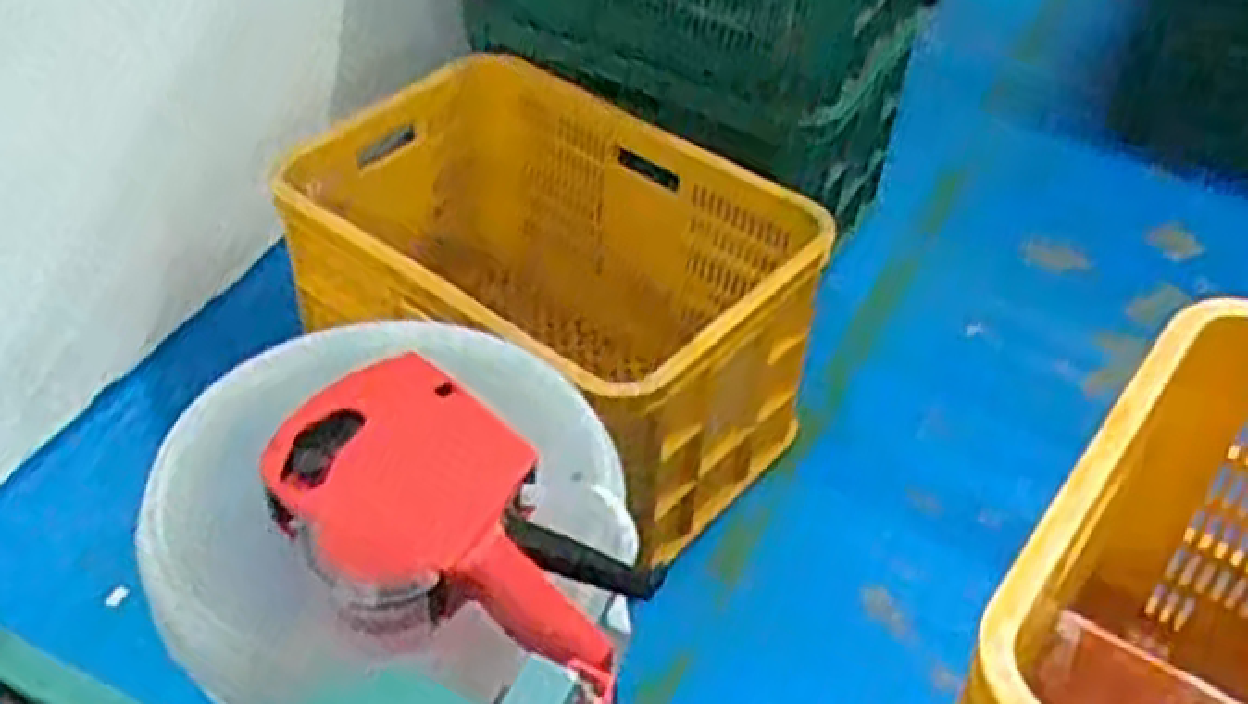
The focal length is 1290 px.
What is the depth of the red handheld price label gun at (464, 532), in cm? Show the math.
Endpoints: (289, 415), (613, 673)
True span: about 21.1 cm
Apparent span = sqrt((613 - 289)^2 + (673 - 415)^2) = 414 px
Depth = focal length * true span / apparent span = 1290 * 21.1 / 414 = 65.7 cm
